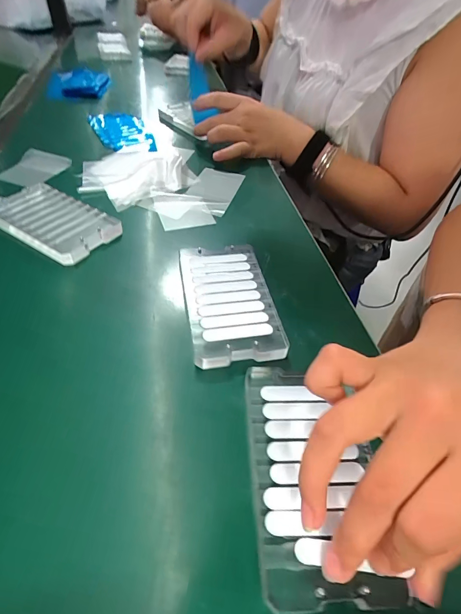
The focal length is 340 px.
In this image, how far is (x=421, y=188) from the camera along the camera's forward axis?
417 millimetres

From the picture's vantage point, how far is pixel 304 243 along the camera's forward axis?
0.364 m

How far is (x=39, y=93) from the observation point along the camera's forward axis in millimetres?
558

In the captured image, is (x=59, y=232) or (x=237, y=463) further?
(x=237, y=463)

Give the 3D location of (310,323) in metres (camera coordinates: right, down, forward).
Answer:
(0.066, 0.014, 0.278)

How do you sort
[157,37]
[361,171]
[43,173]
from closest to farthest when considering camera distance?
1. [43,173]
2. [361,171]
3. [157,37]

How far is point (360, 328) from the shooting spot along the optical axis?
0.279 metres

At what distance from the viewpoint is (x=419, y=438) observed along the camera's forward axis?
0.138 metres

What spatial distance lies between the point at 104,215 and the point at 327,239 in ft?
1.319

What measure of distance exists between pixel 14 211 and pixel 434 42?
482 mm

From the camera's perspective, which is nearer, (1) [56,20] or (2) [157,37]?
(1) [56,20]

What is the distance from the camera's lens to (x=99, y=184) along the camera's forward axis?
391 mm

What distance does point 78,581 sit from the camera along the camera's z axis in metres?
0.258

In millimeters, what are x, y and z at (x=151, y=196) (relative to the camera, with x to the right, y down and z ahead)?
(-88, -123, 379)

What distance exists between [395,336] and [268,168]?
0.548 metres

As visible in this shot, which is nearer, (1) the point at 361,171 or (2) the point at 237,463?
(2) the point at 237,463

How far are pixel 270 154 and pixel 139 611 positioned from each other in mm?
498

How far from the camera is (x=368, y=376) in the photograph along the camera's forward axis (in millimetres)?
163

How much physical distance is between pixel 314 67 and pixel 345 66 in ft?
0.226

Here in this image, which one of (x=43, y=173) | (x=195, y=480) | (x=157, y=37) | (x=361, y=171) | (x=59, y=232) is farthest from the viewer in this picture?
(x=157, y=37)

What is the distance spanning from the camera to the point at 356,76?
1.330 feet

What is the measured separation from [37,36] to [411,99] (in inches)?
38.45

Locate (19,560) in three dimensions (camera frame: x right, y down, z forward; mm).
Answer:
(-155, 187, 250)
